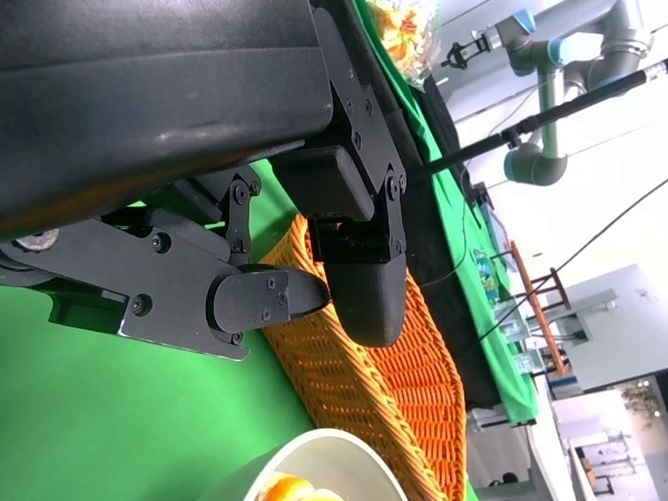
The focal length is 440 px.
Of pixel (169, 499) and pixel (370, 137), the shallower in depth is pixel (370, 137).
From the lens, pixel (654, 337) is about 129.0 centimeters away.
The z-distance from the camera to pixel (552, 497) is 116.7 centimeters.
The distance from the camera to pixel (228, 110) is 6.9 centimeters.
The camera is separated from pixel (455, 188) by 106.6 centimeters.
